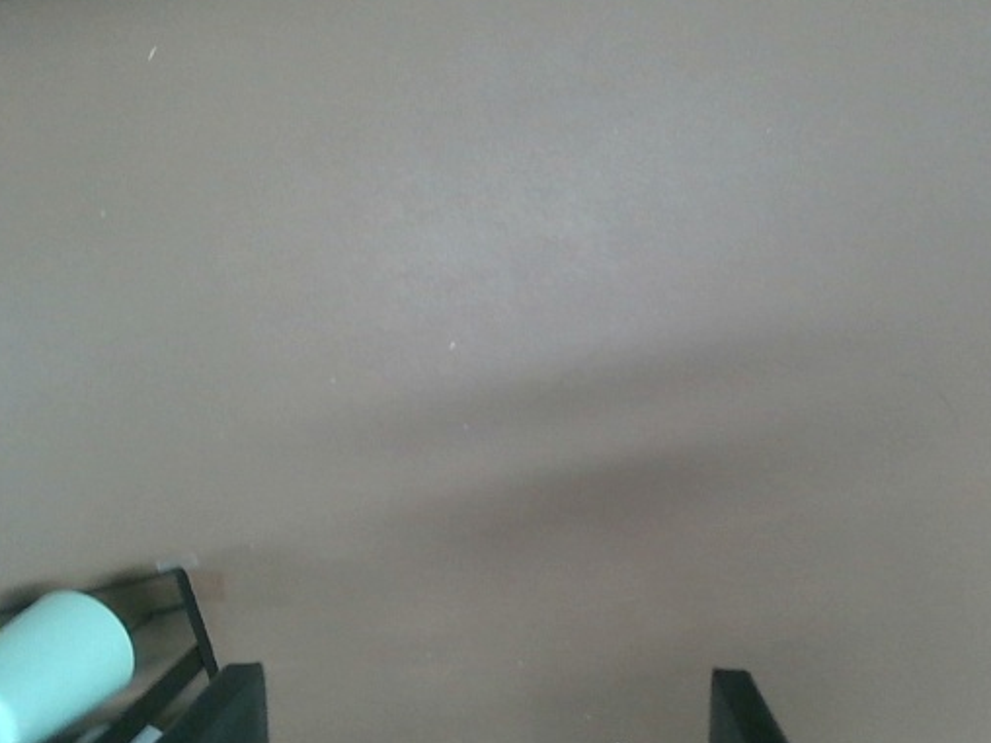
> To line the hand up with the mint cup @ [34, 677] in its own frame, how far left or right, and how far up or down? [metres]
Left by 0.272 metres / down by 0.118 metres
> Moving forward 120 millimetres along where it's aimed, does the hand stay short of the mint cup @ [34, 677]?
Yes
